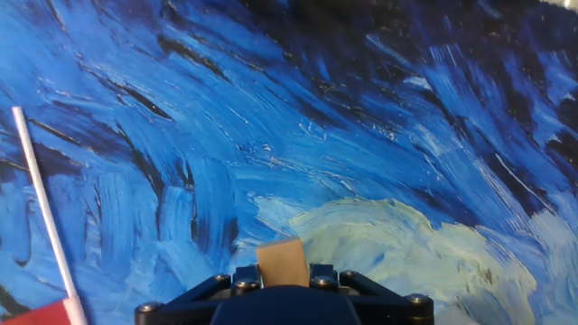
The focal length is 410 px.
The z-distance from the camera to pixel (x=356, y=41) is 31.5 cm.
Pixel (x=60, y=257) sits 31.2 cm from the camera.
Along the camera's viewing axis, pixel (x=20, y=236) is 31.2 cm out.
The distance of pixel (x=289, y=199) from pixel (x=461, y=216) is about 13.3 cm.
Pixel (x=289, y=199) sits 31.3 cm from the camera.
The estimated depth of pixel (x=461, y=216) from the camera is 31.3 cm.
Seen from the camera, pixel (x=457, y=174) lies at a depth of 31.4 cm.
Pixel (x=176, y=69) appears at a camera distance of 31.4 cm.
